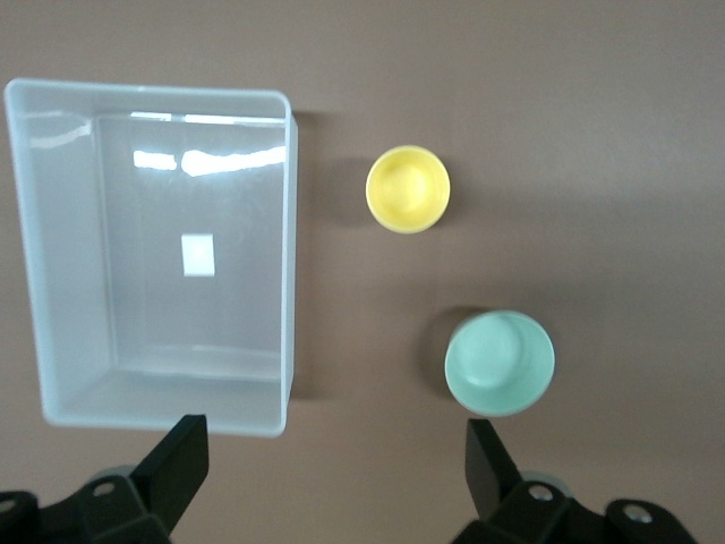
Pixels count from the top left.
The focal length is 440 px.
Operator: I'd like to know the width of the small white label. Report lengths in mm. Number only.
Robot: 35
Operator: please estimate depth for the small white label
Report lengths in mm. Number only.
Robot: 496
